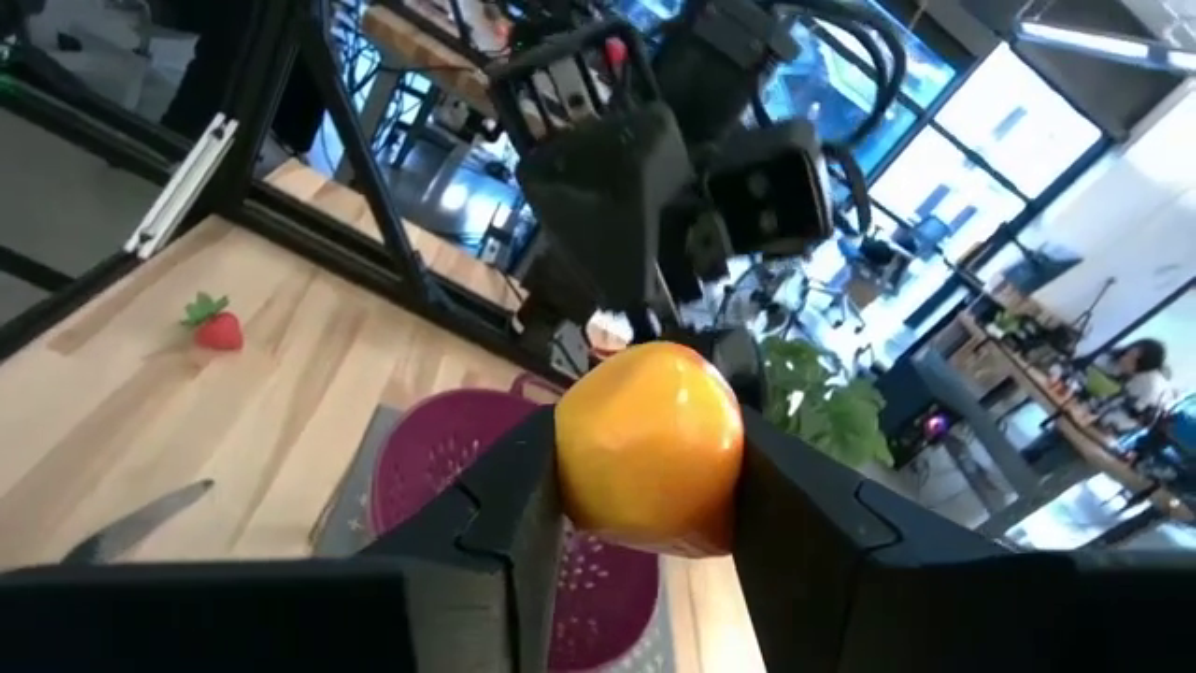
Side to side, the width of the orange fruit is about 2.7 cm.
Looking through the camera, the orange fruit is about 8.6 cm away.
